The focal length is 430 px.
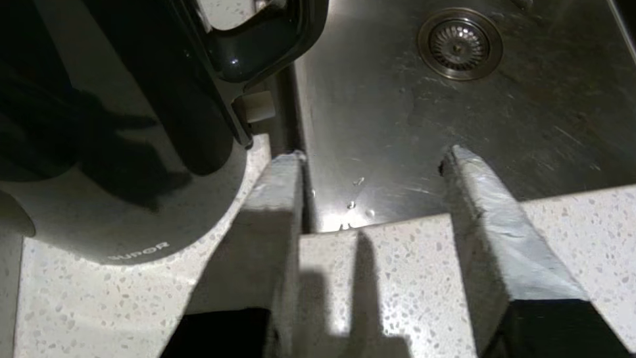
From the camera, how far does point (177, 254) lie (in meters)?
0.27

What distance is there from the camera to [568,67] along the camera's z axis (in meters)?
0.56

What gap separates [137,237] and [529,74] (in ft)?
1.71

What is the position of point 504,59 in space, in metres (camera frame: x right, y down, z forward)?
(0.249, -0.159, 0.559)

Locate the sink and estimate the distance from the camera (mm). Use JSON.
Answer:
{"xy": [480, 97], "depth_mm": 545}

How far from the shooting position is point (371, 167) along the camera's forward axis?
0.52 m

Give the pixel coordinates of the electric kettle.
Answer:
(111, 109)

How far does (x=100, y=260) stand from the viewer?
0.26 m

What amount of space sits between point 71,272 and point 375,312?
19.0 centimetres

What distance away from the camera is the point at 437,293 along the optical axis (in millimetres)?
261

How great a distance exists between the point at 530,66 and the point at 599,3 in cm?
15.1

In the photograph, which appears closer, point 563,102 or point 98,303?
point 98,303

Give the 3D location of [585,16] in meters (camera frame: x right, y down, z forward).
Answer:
(0.371, -0.226, 0.577)

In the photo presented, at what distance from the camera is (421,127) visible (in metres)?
0.53

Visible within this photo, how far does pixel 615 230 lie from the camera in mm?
271

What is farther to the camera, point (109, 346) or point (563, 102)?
point (563, 102)

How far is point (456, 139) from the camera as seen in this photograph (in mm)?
525

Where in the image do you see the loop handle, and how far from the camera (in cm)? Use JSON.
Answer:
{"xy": [269, 30], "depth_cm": 19.2}

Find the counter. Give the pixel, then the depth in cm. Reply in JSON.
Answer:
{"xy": [604, 262], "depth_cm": 26.4}

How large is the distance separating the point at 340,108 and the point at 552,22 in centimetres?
32.4
